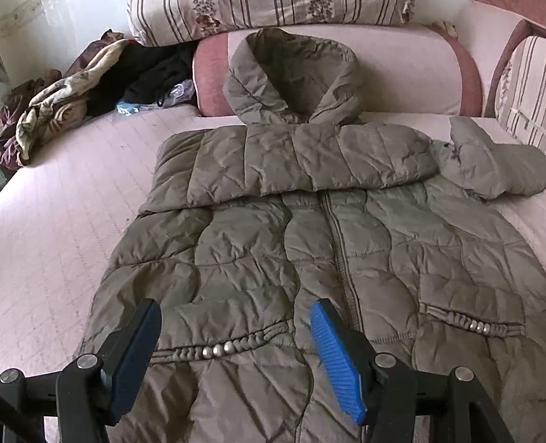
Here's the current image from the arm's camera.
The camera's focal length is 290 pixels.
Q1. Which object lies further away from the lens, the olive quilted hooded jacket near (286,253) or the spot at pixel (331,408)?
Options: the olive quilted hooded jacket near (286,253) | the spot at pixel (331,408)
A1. the olive quilted hooded jacket near (286,253)

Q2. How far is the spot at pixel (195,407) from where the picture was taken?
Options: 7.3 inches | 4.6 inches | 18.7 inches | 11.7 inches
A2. 7.3 inches

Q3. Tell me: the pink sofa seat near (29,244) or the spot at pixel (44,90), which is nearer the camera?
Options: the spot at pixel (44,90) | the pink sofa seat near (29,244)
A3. the pink sofa seat near (29,244)

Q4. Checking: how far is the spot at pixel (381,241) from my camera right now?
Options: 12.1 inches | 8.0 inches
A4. 12.1 inches

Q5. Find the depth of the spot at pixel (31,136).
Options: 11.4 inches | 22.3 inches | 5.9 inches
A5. 22.3 inches

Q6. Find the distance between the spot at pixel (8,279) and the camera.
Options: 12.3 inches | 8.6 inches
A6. 12.3 inches

